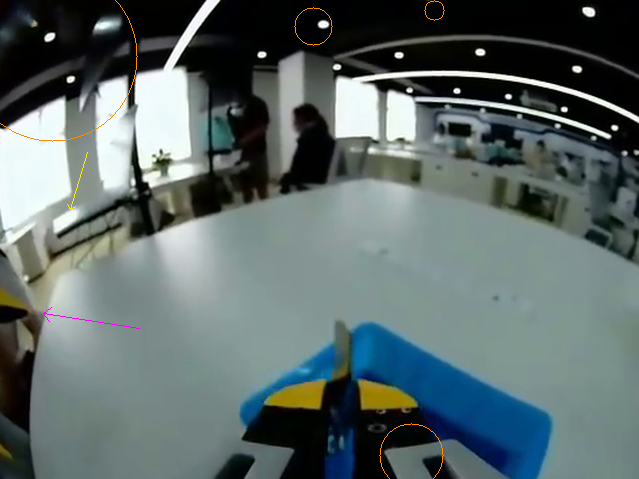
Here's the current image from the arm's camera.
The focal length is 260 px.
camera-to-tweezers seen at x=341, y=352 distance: 9.1 cm
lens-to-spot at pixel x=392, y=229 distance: 53.3 cm
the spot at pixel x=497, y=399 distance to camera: 11.5 cm
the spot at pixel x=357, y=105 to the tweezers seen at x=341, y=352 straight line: 514.7 cm
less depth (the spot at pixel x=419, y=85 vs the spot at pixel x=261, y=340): The spot at pixel x=261, y=340
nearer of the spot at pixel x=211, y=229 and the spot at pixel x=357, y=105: The spot at pixel x=211, y=229
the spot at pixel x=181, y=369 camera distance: 20.9 cm
